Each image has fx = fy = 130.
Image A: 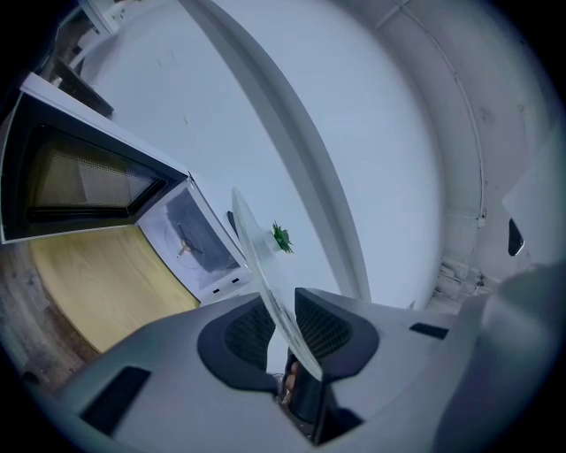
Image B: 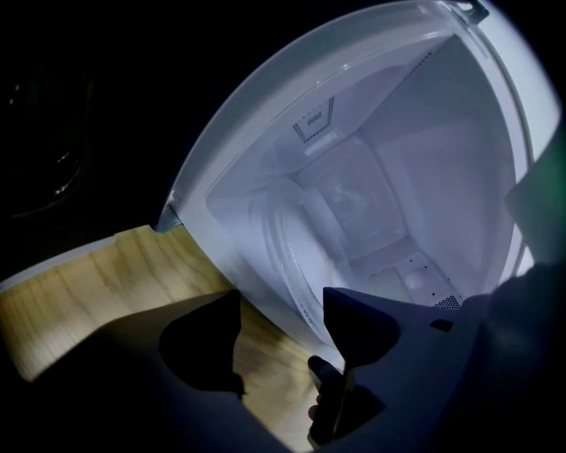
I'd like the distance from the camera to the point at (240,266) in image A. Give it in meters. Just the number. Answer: 0.39
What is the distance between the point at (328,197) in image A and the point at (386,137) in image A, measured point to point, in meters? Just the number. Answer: 0.50
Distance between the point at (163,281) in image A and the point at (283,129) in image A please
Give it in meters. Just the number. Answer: 0.82
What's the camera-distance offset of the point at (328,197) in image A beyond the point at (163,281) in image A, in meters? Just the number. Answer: 0.42
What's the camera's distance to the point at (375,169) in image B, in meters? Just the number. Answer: 0.24
